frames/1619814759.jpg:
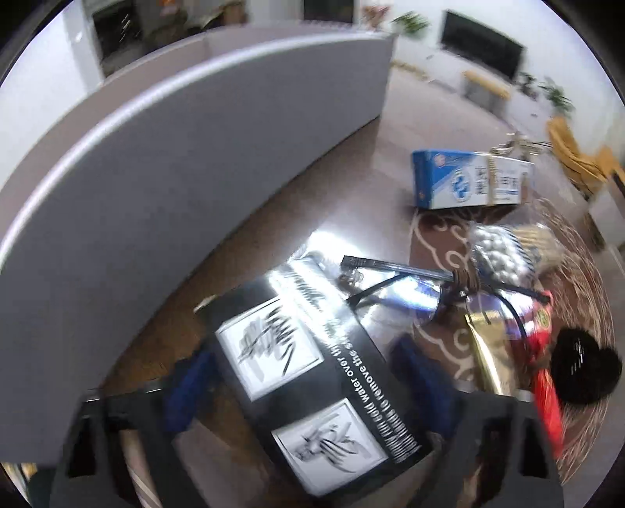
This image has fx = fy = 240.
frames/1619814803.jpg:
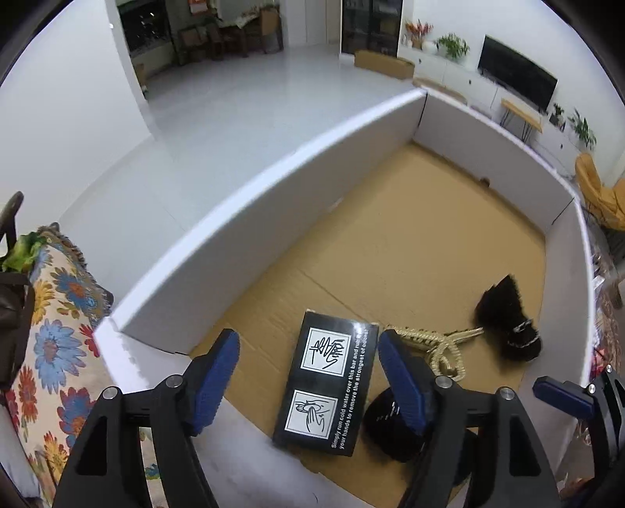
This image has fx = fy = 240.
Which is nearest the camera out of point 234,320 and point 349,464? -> point 349,464
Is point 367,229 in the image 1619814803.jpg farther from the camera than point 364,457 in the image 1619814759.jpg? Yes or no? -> yes
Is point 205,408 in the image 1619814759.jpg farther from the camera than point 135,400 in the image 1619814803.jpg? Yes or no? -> yes
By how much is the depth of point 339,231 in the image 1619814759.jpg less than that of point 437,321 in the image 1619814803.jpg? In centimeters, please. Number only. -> 4.8
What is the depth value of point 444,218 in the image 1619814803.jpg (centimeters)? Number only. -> 24.9
